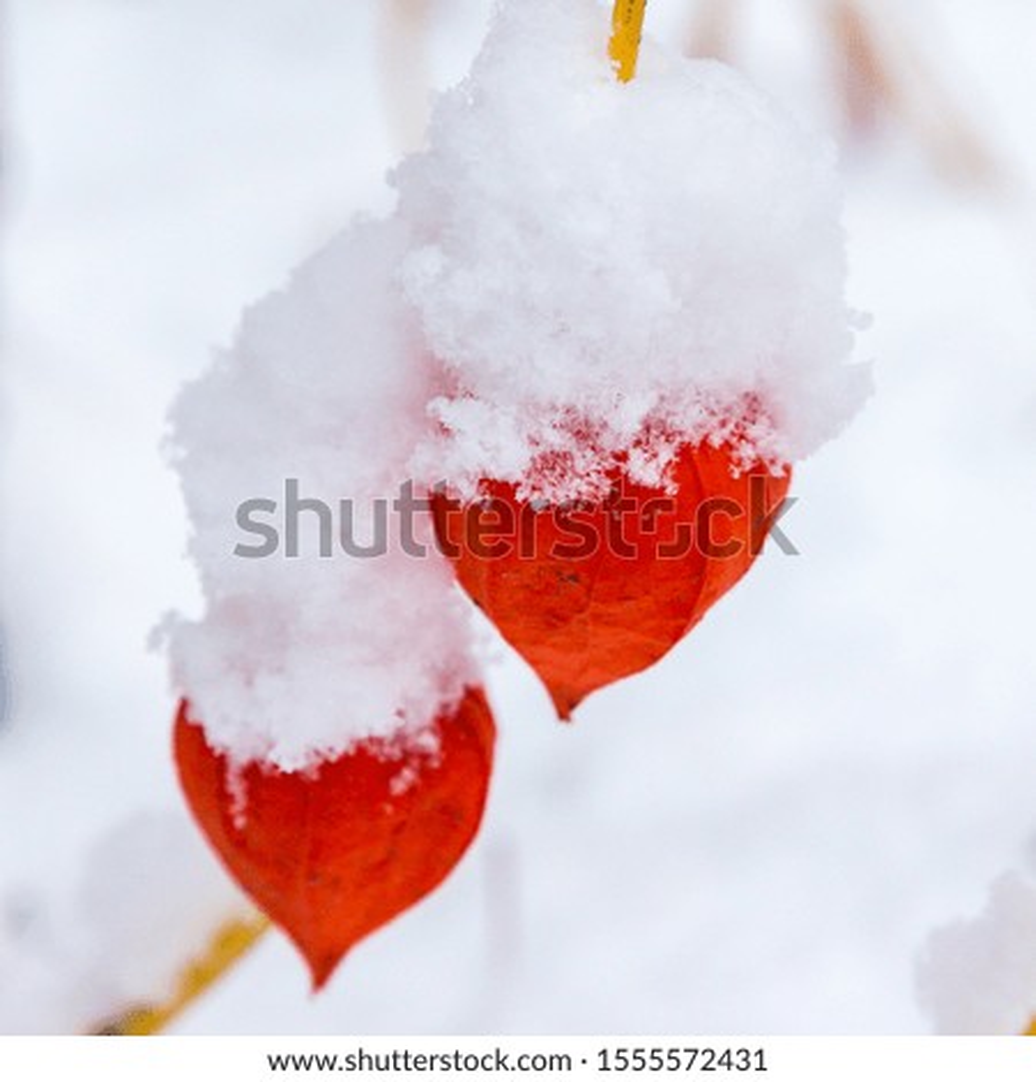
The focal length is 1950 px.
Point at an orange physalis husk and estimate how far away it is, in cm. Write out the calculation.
Location: (608, 565)
Edge pixels: (475, 602), (774, 514)
Size in pixels = sqrt((774 - 475)^2 + (602 - 514)^2) = 312 px
Real size: about 3.9 cm
Depth = focal length * real size / size in pixels = 1950 * 3.9 / 312 = 24.4 cm
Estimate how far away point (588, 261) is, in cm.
22.5
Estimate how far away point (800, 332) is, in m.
0.24
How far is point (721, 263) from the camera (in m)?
0.23
